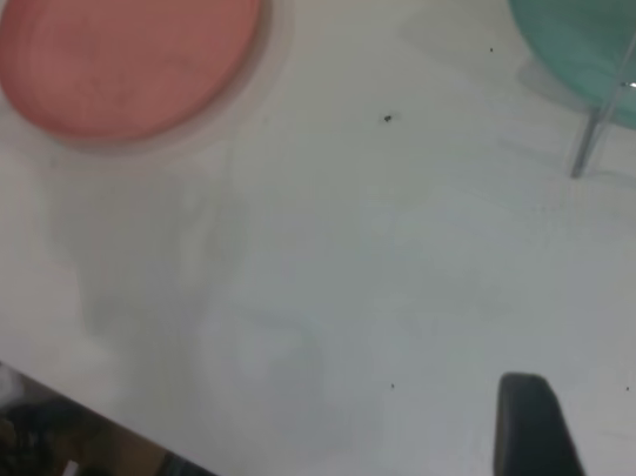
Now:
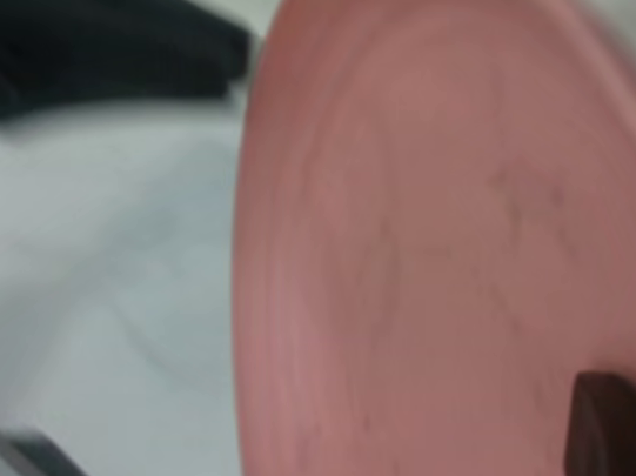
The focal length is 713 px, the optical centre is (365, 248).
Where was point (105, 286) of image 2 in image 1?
out of view
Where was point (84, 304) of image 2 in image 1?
out of view
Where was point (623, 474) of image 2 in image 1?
on the gripper
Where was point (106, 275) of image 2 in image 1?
out of view
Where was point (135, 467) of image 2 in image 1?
[16, 325]
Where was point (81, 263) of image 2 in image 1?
out of view
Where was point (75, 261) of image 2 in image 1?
out of view
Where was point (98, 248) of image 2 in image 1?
out of view
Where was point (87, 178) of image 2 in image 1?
out of view
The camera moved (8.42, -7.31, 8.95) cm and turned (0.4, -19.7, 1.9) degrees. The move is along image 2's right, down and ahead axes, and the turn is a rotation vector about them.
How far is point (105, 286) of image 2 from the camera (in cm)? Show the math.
In image 1: out of view, so can't triangulate
Depth by eye ~ 51.2 cm
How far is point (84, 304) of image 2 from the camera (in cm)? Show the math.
In image 1: out of view, so can't triangulate
Depth by eye ~ 51.7 cm
